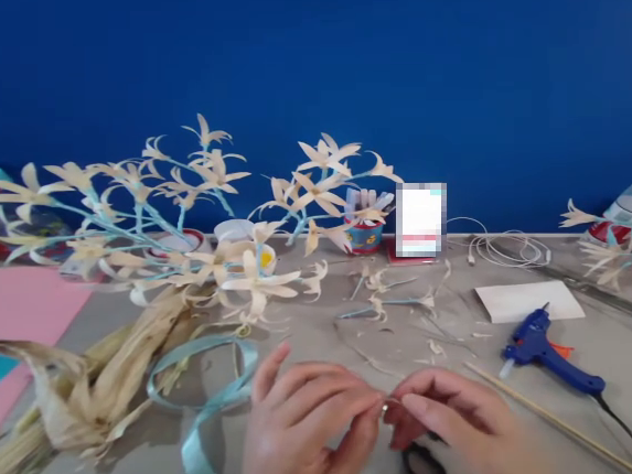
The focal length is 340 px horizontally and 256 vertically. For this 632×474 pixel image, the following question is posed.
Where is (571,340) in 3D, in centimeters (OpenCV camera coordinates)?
(33.8, 18.4, 41.2)

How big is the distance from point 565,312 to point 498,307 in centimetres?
9.7

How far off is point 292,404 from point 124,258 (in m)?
0.217

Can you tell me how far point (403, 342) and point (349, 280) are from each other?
144 millimetres

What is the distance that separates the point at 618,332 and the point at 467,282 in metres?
0.216

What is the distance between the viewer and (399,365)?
1.345ft

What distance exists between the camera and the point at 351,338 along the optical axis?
1.470 ft

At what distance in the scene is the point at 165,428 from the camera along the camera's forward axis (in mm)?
394

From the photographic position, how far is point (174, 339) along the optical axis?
46.7 centimetres

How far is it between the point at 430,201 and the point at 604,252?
28.3 centimetres

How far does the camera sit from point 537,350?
15.11 inches

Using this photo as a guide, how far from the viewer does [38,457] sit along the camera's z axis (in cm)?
38.3

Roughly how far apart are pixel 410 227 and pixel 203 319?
1.084 ft

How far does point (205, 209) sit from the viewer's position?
0.530 meters

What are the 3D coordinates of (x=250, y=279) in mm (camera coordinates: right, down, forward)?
(-42, 39, 252)

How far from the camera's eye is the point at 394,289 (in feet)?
1.645

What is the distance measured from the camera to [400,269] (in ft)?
1.761

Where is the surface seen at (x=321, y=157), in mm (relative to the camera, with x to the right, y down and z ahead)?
(7, -108, 354)
